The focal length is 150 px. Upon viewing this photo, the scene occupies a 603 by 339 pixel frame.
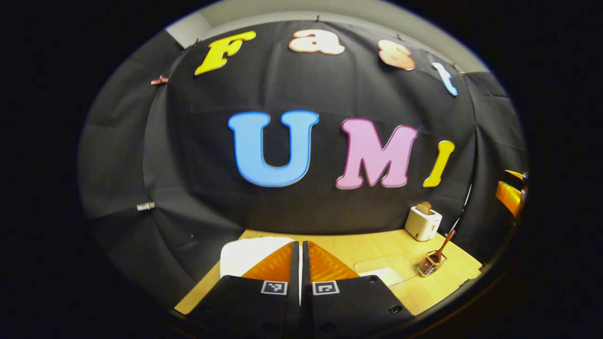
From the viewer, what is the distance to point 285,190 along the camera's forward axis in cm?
60.7

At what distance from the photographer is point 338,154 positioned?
0.55m

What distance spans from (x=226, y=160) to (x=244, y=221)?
0.36 m

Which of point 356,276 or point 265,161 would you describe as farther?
point 265,161

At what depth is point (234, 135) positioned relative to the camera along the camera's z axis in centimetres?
52.8

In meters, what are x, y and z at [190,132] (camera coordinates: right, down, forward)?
(-0.494, -0.204, 0.522)

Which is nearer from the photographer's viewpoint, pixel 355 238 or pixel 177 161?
pixel 177 161

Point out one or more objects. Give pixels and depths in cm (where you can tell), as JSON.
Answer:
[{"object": "wooden table", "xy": [371, 247], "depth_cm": 59.2}, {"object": "toaster", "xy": [422, 222], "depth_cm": 53.7}, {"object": "wire holder", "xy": [427, 265]}, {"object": "spoon", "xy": [443, 247]}, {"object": "clear rice box", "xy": [384, 268]}]

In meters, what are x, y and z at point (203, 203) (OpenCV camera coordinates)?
(-0.493, 0.176, 0.638)

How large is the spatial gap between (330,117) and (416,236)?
804 mm

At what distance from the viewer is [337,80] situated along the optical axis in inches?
18.15

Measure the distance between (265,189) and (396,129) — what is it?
2.020 ft

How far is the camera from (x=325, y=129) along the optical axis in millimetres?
519

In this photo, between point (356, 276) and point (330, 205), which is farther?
point (330, 205)

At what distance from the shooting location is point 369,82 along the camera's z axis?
45.1cm

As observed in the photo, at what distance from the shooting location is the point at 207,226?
2.188 ft

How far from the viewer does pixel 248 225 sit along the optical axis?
0.69 metres

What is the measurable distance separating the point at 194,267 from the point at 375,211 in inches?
42.00
